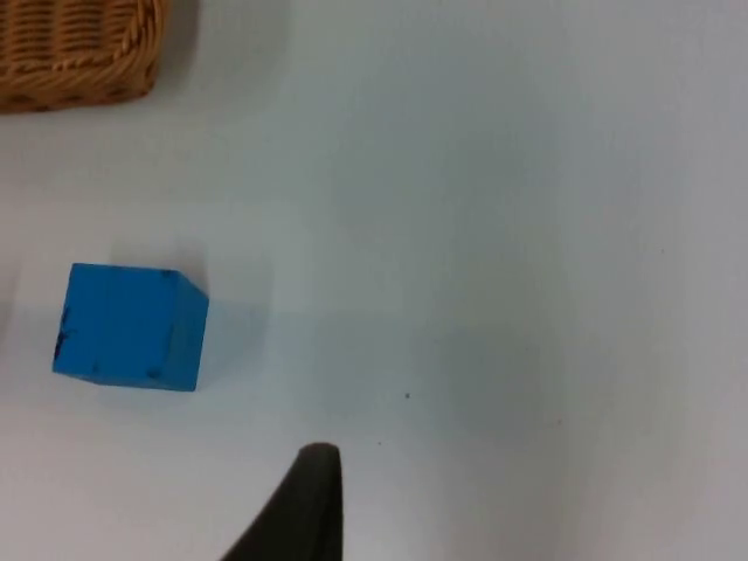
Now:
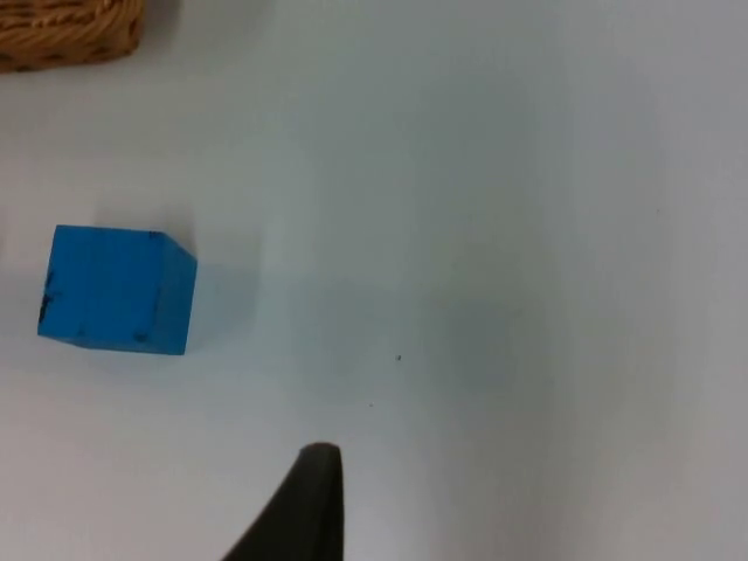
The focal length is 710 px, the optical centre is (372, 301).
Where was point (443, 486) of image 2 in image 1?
[453, 525]
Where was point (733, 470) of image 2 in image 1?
[743, 509]
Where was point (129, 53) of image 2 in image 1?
[144, 93]
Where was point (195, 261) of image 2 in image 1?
[207, 298]
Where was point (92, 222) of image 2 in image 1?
[106, 259]
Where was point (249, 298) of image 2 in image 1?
[260, 334]
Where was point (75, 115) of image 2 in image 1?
[91, 154]
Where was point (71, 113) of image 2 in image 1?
[87, 153]
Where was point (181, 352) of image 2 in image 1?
[192, 388]
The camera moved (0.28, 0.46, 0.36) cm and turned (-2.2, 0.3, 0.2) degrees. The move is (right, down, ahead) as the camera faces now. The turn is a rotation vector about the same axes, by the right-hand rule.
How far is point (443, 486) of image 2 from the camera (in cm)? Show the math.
Match in image 1: (453, 525)
Lens distortion: small
Corrected for the turn = (453, 525) rotated by (2.2, -0.3, -0.2) degrees = (449, 495)
Shift in y = 495 - 486 = 9 px, too small to triangulate
Depth ≈ 33.0 cm
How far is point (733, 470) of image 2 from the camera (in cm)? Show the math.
Match in image 1: (743, 509)
Lens distortion: small
Corrected for the turn = (743, 509) rotated by (2.2, -0.3, -0.2) degrees = (735, 478)
Shift in y = 478 - 470 = 8 px, too small to triangulate
Depth ≈ 32.6 cm
